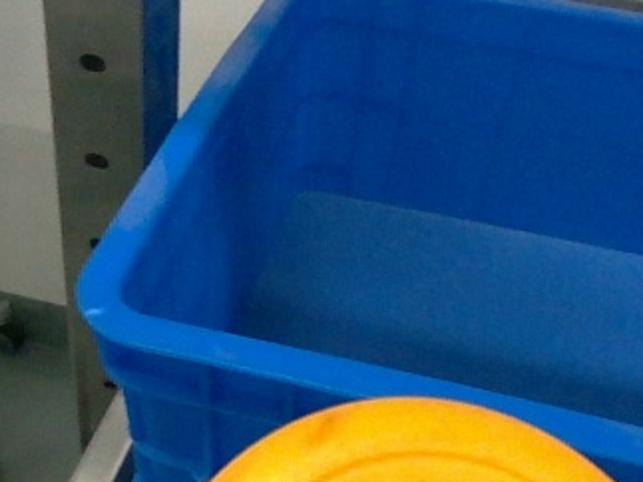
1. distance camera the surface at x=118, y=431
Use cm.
About 39.5 centimeters.
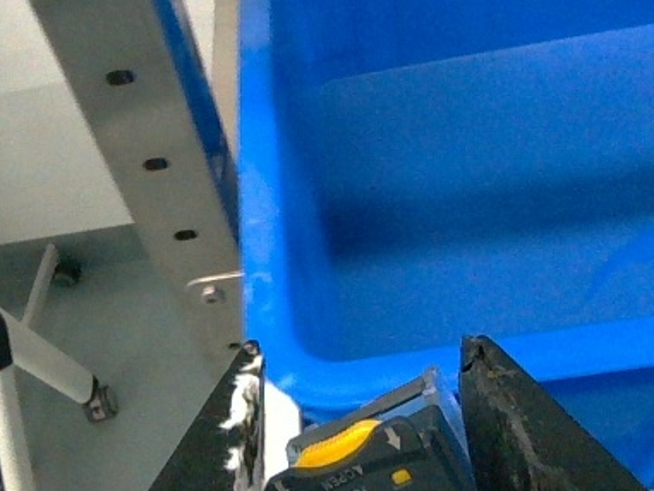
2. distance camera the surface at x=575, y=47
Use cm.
About 49.2 centimeters.
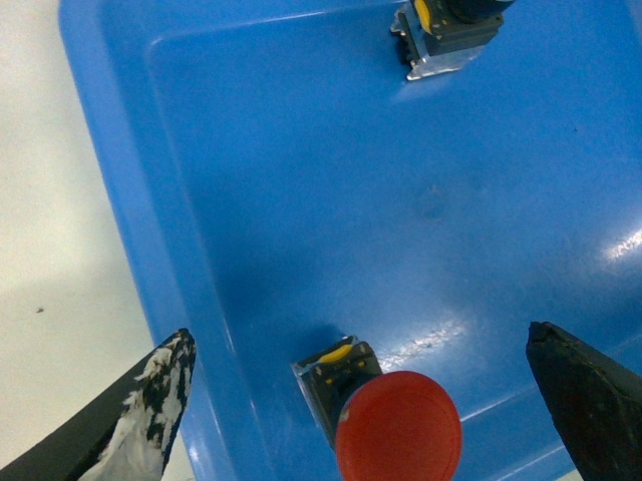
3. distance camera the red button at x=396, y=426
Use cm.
About 11.3 centimeters.
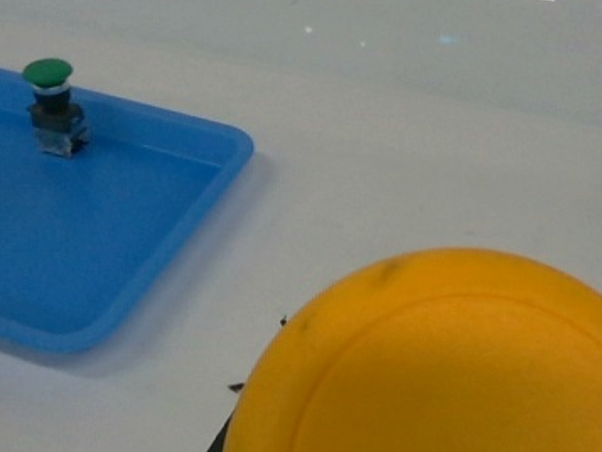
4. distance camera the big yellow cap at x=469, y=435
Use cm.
About 7.0 centimeters.
